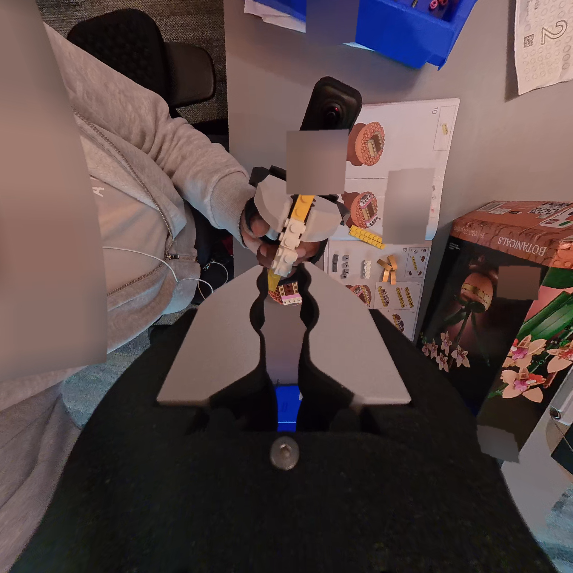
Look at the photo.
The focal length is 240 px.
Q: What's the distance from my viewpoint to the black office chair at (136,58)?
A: The black office chair at (136,58) sits about 382 mm away.
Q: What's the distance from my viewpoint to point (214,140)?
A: Point (214,140) sits about 503 mm away.
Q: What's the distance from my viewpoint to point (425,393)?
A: Point (425,393) sits about 65 mm away.
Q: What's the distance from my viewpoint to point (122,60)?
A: Point (122,60) sits about 383 mm away.
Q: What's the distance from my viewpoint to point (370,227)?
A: Point (370,227) sits about 399 mm away.
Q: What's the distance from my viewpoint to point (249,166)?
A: Point (249,166) sits about 400 mm away.
